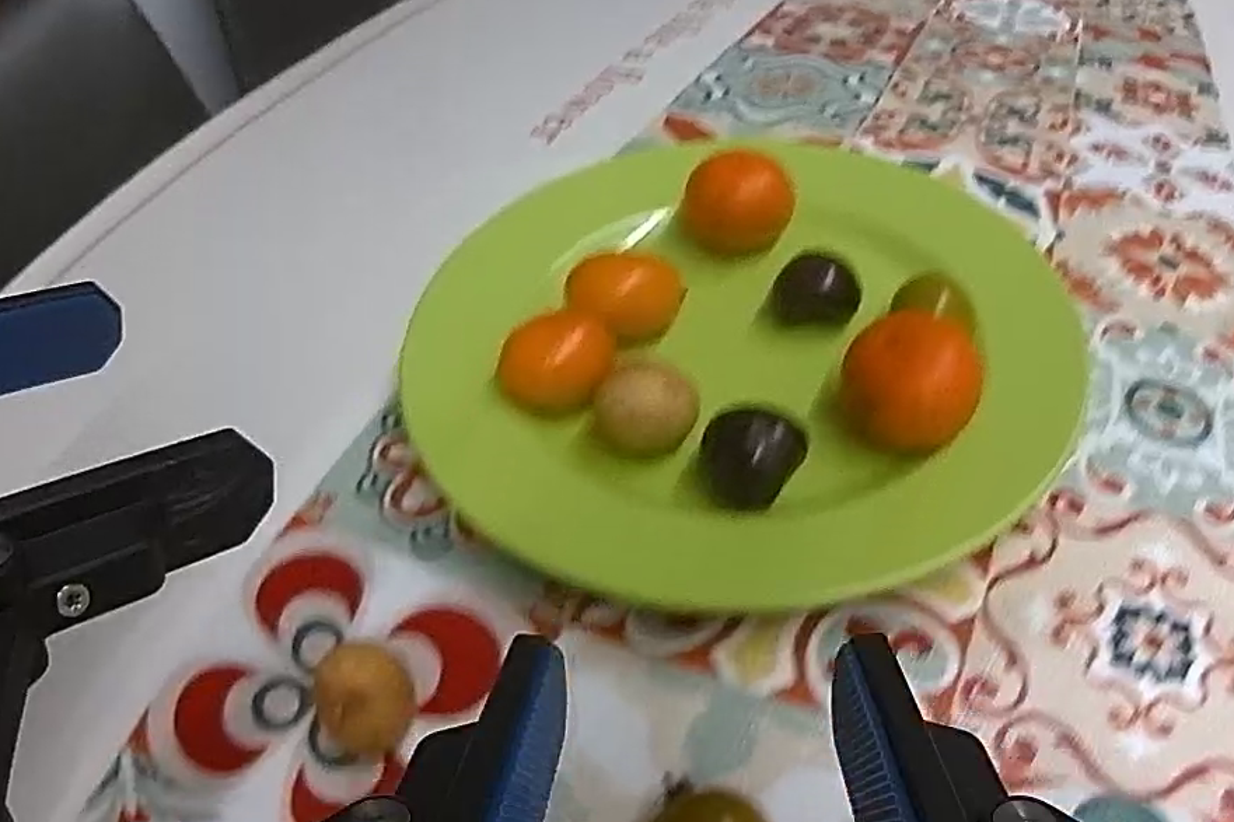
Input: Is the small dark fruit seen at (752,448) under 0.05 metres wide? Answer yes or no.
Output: Yes
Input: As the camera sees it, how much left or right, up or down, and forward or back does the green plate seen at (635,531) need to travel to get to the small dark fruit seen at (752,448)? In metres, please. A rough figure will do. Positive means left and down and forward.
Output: (-0.03, -0.02, +0.00)
